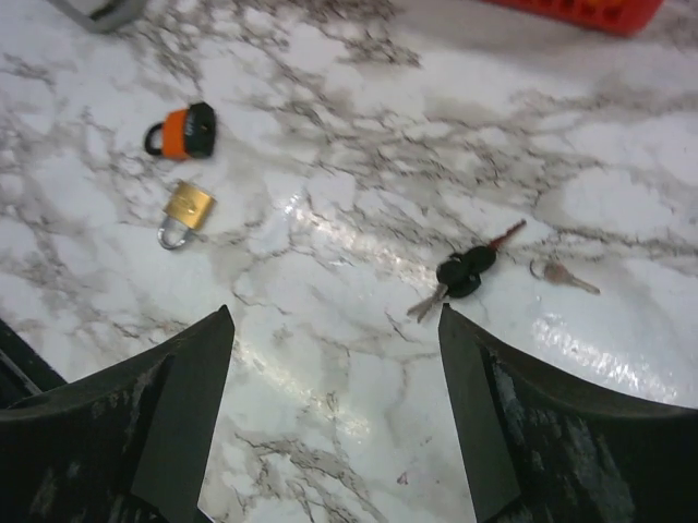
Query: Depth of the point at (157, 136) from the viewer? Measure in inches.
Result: Depth: 16 inches.
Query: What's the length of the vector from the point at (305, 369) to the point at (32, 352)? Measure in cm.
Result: The distance is about 28 centimeters.
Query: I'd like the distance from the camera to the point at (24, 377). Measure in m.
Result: Approximately 0.39 meters.
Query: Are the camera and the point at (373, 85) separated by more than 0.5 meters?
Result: No
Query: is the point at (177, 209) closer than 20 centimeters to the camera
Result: No
